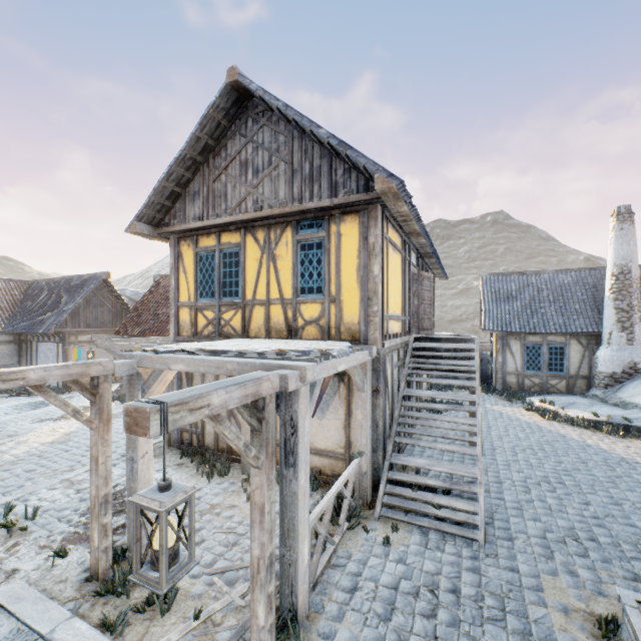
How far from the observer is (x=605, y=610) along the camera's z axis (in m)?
3.92

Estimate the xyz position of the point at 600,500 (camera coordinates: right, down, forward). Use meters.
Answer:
(5.53, 3.55, 6.33)

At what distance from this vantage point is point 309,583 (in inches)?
164

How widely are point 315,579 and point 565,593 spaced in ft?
10.7

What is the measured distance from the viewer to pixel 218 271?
816 cm

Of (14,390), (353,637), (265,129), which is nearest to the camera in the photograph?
(353,637)

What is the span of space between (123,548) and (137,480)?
1.03 metres

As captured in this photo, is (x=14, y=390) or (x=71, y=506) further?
(x=14, y=390)

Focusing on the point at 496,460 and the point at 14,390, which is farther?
the point at 14,390

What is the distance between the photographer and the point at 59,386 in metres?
16.1

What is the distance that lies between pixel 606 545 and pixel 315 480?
196 inches

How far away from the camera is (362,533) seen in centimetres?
534

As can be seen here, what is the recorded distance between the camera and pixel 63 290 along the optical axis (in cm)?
1738

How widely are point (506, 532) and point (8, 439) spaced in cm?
1310

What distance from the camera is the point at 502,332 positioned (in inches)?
592

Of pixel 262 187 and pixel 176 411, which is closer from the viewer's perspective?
pixel 176 411

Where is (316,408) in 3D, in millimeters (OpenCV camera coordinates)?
(-74, 1857, 6793)

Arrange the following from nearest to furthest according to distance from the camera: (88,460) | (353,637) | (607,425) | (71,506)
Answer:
(353,637), (71,506), (88,460), (607,425)

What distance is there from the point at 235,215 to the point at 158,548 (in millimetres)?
6890

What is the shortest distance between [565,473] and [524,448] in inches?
57.5

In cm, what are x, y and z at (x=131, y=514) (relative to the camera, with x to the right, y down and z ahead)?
(-286, 294, 486)

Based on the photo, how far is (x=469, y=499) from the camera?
20.9 ft

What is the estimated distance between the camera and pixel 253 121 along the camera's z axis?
7.45 meters
